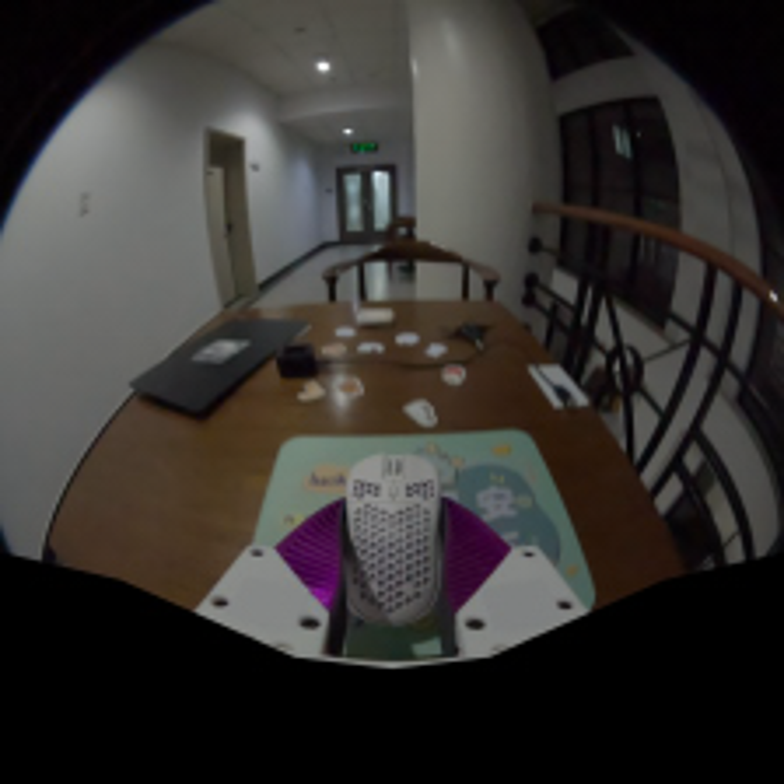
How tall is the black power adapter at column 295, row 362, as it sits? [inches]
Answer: 1.2 inches
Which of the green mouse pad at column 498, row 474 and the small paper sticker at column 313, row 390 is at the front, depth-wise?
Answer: The green mouse pad
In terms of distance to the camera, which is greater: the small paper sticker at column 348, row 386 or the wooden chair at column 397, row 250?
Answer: The wooden chair
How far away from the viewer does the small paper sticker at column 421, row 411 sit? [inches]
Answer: 14.0 inches
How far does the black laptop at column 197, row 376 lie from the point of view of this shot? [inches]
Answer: 16.1 inches
